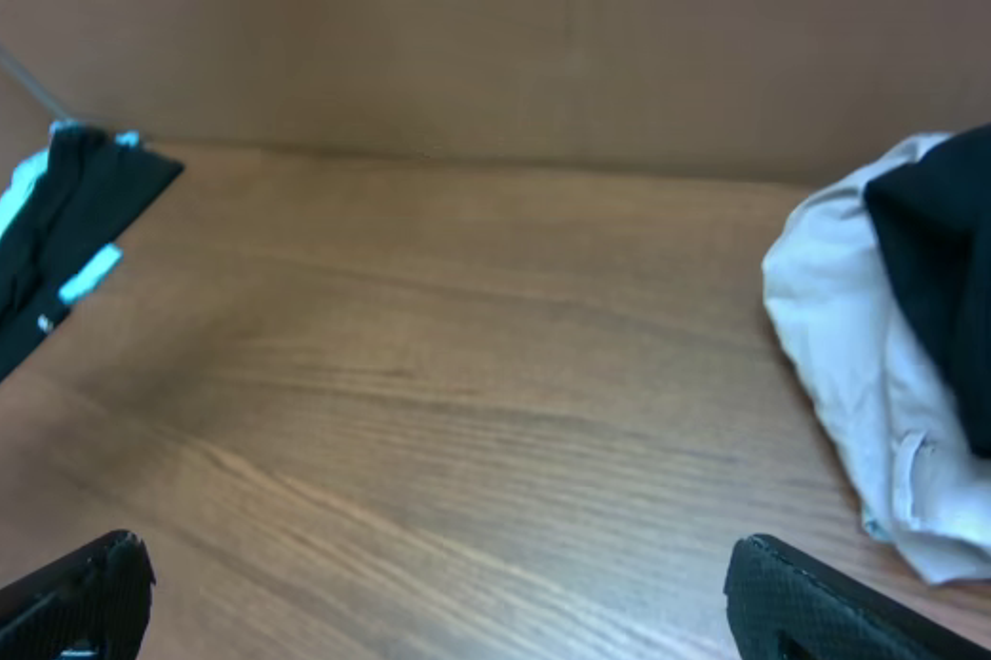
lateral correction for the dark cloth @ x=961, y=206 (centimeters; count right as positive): 26.0
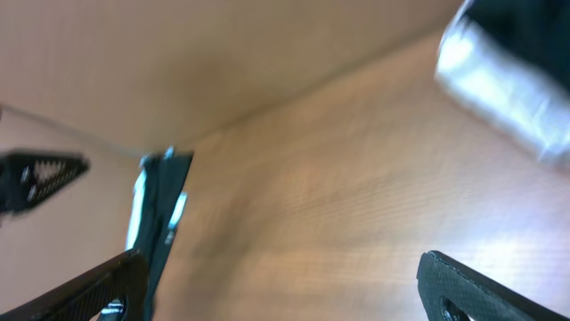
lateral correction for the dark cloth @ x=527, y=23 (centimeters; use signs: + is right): 24.7
